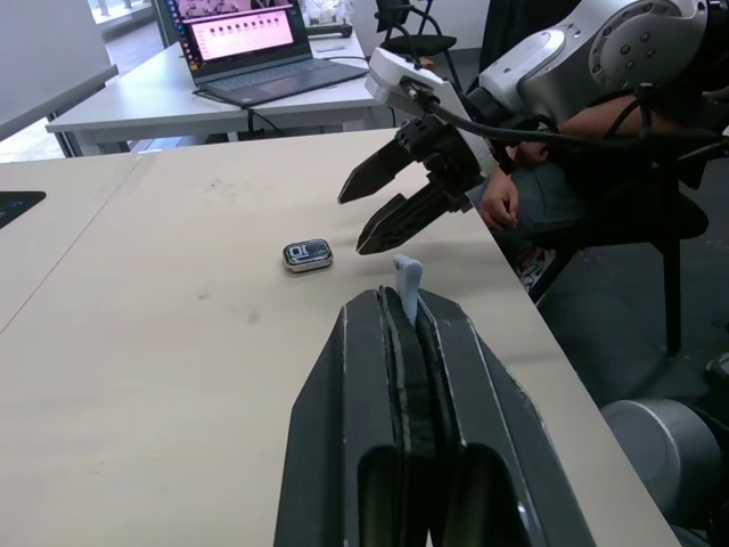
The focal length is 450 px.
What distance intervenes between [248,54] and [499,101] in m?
0.983

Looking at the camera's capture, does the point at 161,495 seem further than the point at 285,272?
No

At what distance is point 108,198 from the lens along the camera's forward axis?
51.4cm

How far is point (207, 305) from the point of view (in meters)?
0.339

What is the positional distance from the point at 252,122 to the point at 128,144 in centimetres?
27.0

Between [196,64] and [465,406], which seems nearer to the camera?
[465,406]

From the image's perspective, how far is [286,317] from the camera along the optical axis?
32.4 centimetres

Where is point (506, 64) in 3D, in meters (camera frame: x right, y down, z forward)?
(0.099, -0.146, 0.310)

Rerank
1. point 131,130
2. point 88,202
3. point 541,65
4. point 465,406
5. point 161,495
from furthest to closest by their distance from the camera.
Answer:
point 131,130
point 88,202
point 541,65
point 161,495
point 465,406

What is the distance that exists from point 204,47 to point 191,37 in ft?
0.108

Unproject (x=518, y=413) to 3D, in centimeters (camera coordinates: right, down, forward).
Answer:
(2.2, 2.0, 6.4)

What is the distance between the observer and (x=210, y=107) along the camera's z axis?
91.6cm

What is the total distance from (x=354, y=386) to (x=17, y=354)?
343 millimetres

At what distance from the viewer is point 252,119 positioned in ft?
2.944

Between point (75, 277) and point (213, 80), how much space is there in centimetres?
82.5

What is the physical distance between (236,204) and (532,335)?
32.8cm

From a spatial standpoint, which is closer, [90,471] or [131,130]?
[90,471]

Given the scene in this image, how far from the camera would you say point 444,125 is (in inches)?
11.45

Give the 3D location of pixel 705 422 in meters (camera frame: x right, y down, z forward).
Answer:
(0.276, 0.118, 0.359)

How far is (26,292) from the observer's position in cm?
36.9

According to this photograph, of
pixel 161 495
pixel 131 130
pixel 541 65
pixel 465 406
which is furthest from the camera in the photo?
pixel 131 130

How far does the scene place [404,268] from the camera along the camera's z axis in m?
0.083

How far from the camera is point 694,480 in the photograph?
323mm
